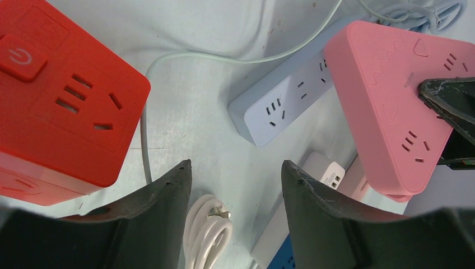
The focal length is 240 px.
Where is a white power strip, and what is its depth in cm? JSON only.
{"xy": [268, 107], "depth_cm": 20.1}
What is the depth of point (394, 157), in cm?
17.0
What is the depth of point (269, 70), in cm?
22.5
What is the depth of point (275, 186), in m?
0.289
